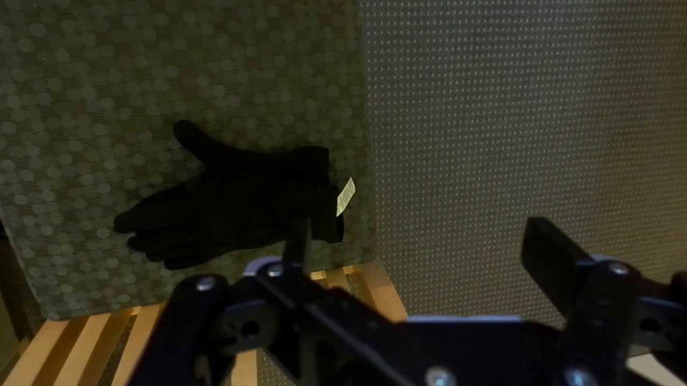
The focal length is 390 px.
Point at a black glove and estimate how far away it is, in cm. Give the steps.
Position in the image: (234, 216)
Edges: (136, 233), (337, 198)
Apparent size = sqrt((337 - 136)^2 + (233 - 198)^2) = 204 px
Physical size: about 22.8 cm
Distance = focal length * physical size / apparent size = 390 * 22.8 / 204 = 43.6 cm
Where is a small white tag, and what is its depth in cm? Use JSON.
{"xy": [349, 189], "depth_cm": 50.8}
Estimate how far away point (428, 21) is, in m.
1.15
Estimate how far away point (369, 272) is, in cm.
55.9
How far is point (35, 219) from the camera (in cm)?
46.2
